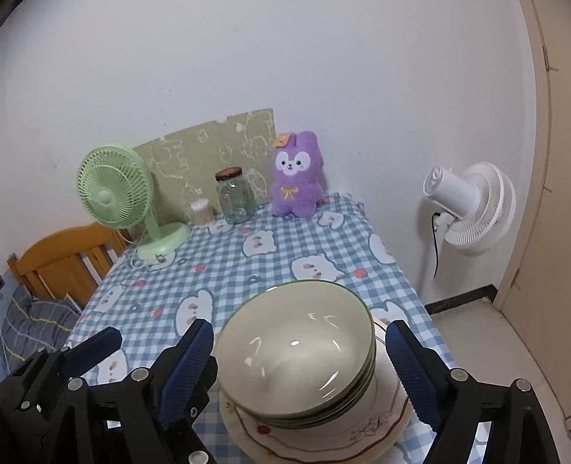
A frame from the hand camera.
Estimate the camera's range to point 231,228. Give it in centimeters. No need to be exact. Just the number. 66
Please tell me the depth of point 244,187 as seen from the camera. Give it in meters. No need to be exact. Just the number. 0.64
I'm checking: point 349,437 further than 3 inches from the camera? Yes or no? Yes
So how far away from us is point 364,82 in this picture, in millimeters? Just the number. 586
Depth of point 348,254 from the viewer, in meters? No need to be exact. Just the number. 0.47
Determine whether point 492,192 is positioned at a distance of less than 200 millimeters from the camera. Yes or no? No
